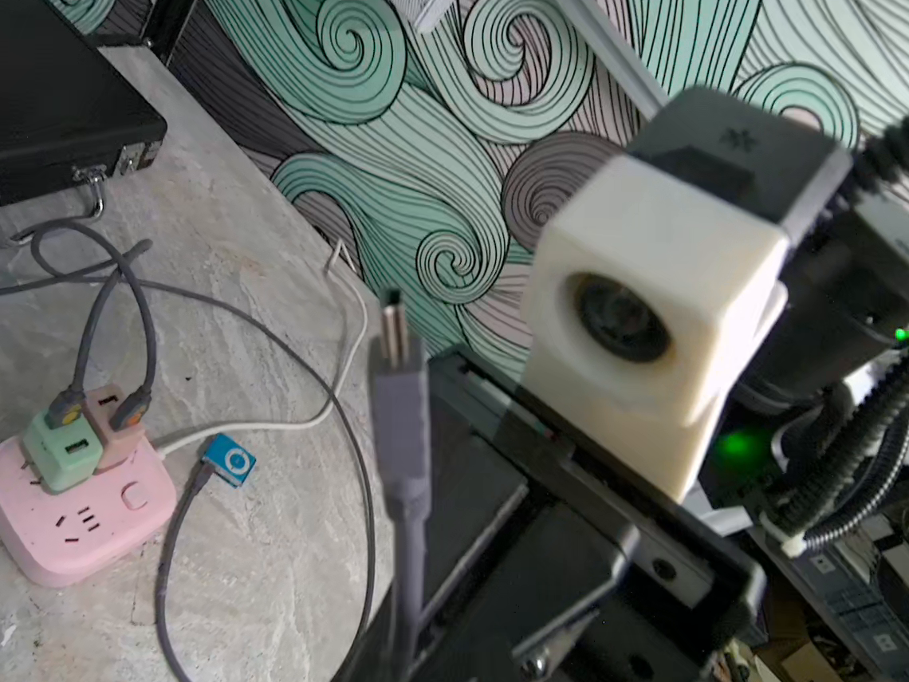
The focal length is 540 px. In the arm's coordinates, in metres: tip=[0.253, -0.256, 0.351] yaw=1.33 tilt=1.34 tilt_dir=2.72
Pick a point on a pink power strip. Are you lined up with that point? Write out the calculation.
Pink power strip: at (74, 516)
Spot straight below the gripper: below the image
Error right in the image ≈ -0.053 m
Error up in the image ≈ 0.149 m
Image right, in the arm's axes = (cos(yaw), sin(yaw)) = (cos(1.33), sin(1.33)) = (0.238, 0.971)
Image up, in the arm's axes = (-sin(yaw), cos(yaw)) = (-0.971, 0.238)
Move = error right × image right + error up × image up = -0.053 × (0.238, 0.971) + 0.149 × (-0.971, 0.238) = (-0.157, -0.016) m
Target = tip + move = (0.253, -0.256) + (-0.157, -0.016) = (0.096, -0.272) m
Length of the move = √((-0.157)² + (-0.016)²) = 0.158 m
Lined up (within 0.02 m)? 0.158 ≥ 0.02, so no
